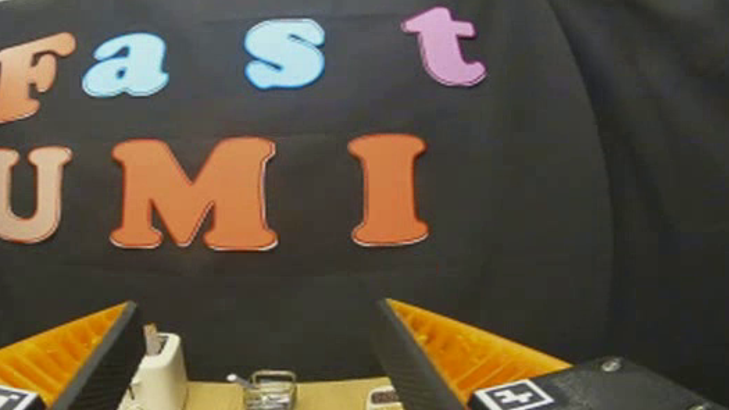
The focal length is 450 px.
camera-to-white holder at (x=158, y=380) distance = 70.4 cm
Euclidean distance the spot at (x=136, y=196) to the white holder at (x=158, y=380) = 51.4 cm
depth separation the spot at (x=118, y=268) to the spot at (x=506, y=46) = 22.1 cm
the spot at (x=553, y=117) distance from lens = 116.6 cm
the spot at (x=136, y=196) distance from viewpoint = 98.0 cm
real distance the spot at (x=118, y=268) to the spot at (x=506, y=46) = 122.5 cm
